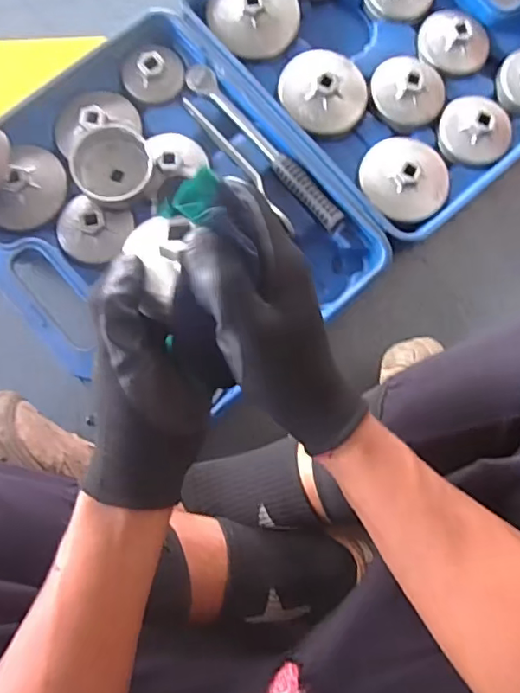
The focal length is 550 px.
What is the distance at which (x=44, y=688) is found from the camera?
0.971ft

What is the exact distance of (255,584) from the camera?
44.2 centimetres

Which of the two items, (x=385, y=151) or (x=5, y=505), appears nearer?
(x=5, y=505)

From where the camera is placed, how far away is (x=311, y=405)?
1.033ft

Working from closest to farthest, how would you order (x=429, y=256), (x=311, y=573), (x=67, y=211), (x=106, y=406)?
(x=106, y=406) → (x=311, y=573) → (x=67, y=211) → (x=429, y=256)

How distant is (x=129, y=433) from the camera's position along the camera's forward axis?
310mm

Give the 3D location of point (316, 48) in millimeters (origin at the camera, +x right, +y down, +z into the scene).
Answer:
(62, -337, 608)

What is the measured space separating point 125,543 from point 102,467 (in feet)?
0.151

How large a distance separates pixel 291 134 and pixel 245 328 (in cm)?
34.8

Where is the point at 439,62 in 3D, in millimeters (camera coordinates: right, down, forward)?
(198, -315, 604)

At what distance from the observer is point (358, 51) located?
0.609m

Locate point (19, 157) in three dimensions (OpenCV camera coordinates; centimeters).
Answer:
(-25.0, -19.6, 55.1)

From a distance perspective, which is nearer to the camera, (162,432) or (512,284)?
(162,432)

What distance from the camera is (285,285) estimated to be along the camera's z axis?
31.3cm

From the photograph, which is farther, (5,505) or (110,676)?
(5,505)

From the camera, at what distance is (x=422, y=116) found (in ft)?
1.948

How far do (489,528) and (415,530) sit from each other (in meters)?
0.043

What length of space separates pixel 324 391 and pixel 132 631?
18.4 cm

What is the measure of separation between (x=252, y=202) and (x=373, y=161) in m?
0.311

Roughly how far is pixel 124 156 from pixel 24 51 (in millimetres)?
181

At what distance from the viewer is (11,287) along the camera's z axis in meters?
0.518

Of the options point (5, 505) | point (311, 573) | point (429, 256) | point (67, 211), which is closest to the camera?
point (5, 505)

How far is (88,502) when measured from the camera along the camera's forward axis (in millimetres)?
321
